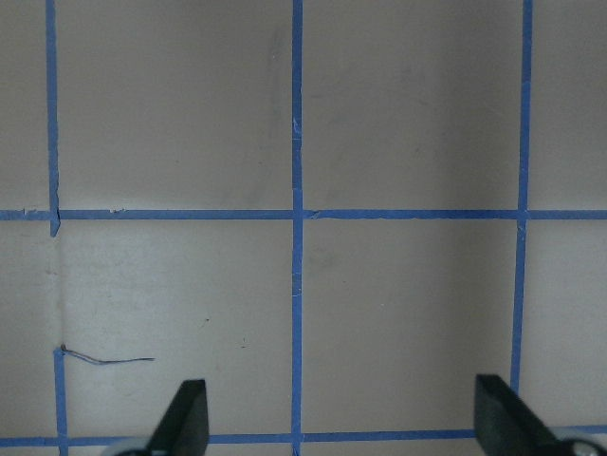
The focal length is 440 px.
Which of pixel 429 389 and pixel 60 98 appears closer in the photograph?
pixel 60 98

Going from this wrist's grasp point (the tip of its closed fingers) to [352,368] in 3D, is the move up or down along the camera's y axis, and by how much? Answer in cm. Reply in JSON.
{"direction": "down", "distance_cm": 9.2}

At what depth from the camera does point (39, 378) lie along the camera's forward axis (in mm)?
458

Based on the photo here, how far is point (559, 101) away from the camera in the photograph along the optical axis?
0.460 m

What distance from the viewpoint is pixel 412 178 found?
18.09 inches

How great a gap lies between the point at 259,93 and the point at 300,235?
149mm

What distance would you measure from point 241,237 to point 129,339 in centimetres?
15.8

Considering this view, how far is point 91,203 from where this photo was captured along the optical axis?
447 millimetres

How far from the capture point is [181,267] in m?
0.456

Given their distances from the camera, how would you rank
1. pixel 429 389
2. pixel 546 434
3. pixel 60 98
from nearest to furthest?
pixel 546 434
pixel 60 98
pixel 429 389

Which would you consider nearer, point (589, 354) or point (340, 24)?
point (340, 24)

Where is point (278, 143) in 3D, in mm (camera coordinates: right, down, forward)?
(-28, -86, 450)

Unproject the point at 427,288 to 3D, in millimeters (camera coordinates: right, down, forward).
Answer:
(129, 64, 469)

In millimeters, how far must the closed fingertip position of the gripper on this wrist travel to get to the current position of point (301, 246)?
303

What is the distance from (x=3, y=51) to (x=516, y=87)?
0.518 m

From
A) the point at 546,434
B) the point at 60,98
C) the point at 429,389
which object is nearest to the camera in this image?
the point at 546,434

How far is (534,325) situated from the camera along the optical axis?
1.568 feet

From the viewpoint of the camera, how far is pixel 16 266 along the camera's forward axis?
0.448 meters

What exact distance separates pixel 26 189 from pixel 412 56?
1.355 ft

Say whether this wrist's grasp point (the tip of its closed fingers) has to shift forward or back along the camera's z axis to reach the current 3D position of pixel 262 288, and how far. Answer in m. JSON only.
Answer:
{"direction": "forward", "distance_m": 0.301}

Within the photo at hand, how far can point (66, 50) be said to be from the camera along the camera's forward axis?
43.4cm

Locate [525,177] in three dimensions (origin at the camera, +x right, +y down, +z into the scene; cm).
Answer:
(23.2, -5.4, 46.5)

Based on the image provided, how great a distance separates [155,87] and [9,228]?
8.06 inches

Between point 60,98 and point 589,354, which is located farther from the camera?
point 589,354

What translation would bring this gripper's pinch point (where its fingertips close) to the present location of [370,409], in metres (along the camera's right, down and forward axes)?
(0.058, 0.139, 0.317)

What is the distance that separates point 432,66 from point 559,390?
0.378 m

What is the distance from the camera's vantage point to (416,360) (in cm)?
47.5
